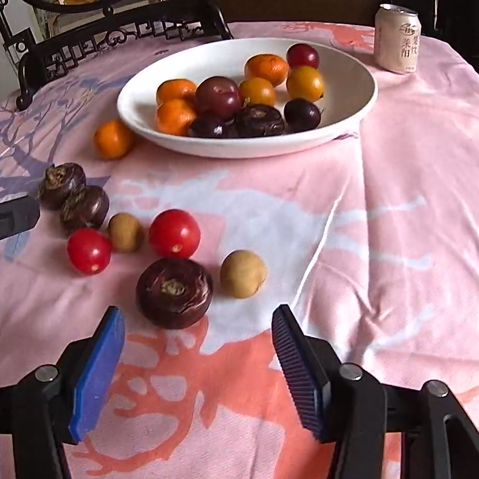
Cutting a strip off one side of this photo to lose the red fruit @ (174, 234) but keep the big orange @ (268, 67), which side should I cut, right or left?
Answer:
Left
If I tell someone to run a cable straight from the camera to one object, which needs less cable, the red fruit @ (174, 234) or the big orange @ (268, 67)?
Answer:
The red fruit
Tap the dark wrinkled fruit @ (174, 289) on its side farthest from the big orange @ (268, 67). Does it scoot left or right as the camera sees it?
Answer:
Right
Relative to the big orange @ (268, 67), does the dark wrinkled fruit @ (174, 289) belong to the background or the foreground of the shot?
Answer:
The foreground
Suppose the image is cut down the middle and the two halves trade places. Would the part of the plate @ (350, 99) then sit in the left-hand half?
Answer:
Yes
